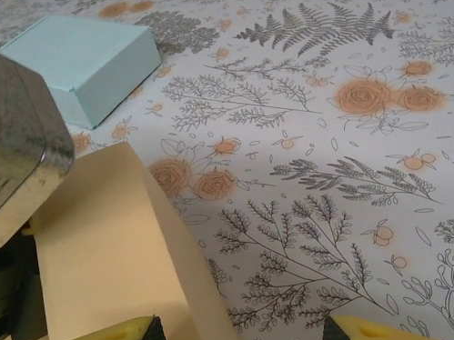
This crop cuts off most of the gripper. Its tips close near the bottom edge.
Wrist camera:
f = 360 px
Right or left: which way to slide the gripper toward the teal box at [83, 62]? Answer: left
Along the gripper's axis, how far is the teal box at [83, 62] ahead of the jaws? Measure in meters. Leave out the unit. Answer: 0.272
